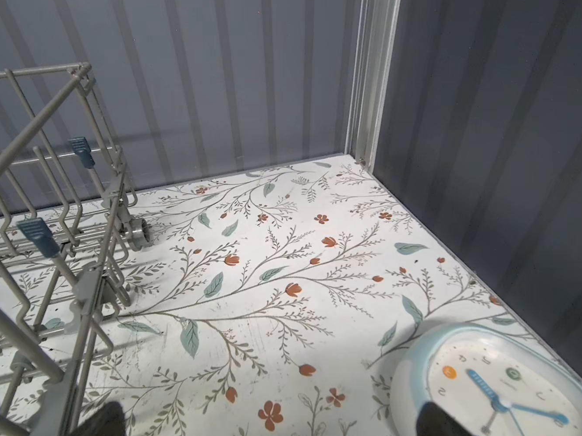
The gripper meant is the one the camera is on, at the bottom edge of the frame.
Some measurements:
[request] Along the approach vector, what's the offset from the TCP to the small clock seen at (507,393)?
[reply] 0.054 meters
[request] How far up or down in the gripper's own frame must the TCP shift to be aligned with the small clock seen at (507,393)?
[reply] down by 0.059 meters
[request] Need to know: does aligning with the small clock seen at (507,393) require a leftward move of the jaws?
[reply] no
